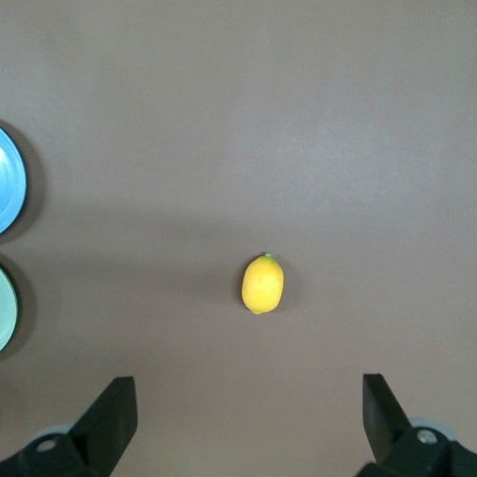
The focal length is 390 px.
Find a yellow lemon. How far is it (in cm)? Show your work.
Location: (263, 283)
Edge pixels: (260, 313), (265, 253)
Size in the image = √((265 − 260)² + (313 − 253)²) = 60 px
Real size ≈ 8.9 cm
Distance = focal length × real size / size in the image = 390 × 8.9 / 60 = 57.9 cm
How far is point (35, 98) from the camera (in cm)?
56.8
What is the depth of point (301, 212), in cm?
60.3
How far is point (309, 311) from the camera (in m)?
0.626
